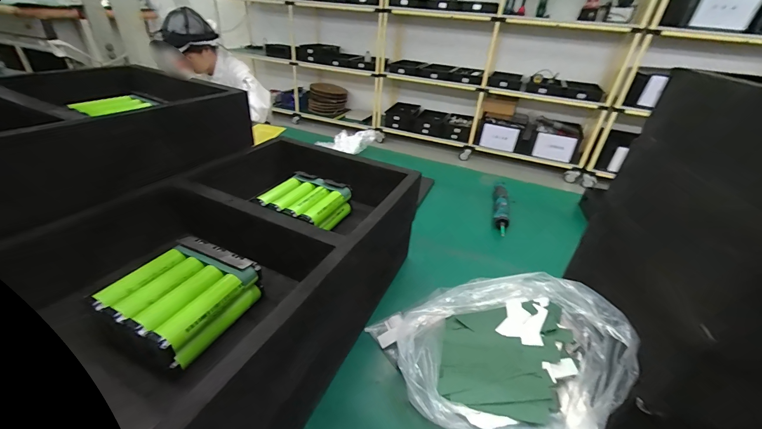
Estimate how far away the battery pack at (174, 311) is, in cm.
41.9
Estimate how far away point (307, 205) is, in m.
0.599
